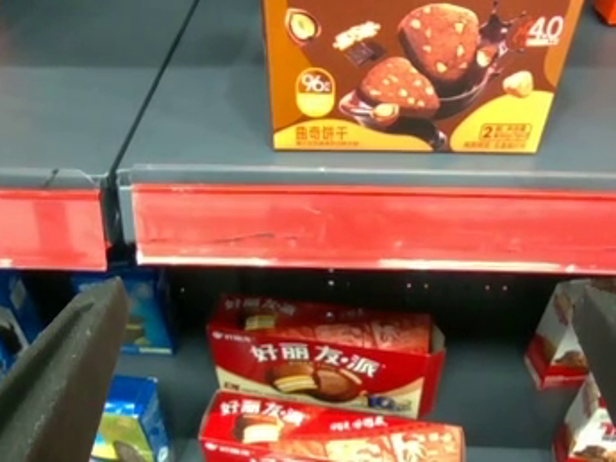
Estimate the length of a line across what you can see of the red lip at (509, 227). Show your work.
True span ≈ 4.1 cm
Opposite edges: (509, 271), (510, 191)
Span in the image = √((510 − 509)² + (271 − 191)²) = 80 px
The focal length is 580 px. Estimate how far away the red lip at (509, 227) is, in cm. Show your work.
Depth = focal length × true span / span in the image = 580 × 4.1 / 80 = 29.7 cm
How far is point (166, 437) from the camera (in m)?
0.568
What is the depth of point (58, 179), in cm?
28.5
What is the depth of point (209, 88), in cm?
34.1
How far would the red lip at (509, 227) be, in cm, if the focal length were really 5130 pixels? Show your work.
Depth = focal length × true span / span in the image = 5130 × 4.1 / 80 = 262.9 cm
